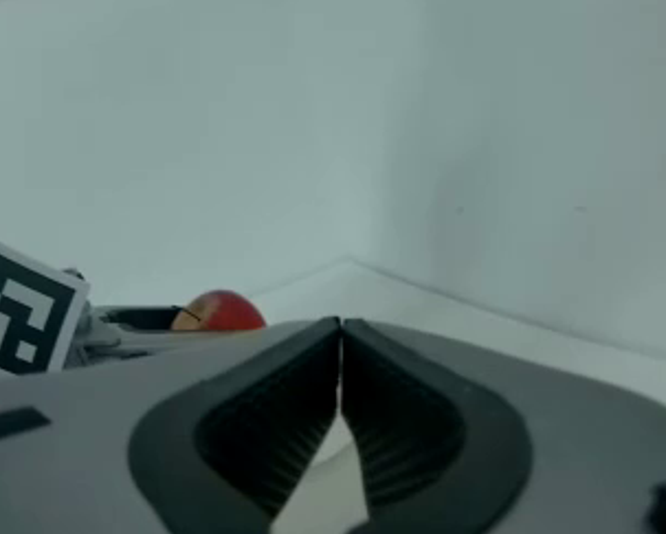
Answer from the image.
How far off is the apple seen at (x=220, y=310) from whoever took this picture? Looks like 26 cm.
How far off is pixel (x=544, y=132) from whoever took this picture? Looks like 30 cm.
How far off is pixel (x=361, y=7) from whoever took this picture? Looks like 44 cm.
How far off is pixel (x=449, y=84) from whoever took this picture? Looks like 37 cm.
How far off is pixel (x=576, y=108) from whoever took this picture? Looks like 25 cm.
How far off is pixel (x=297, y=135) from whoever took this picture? Looks like 74 cm.
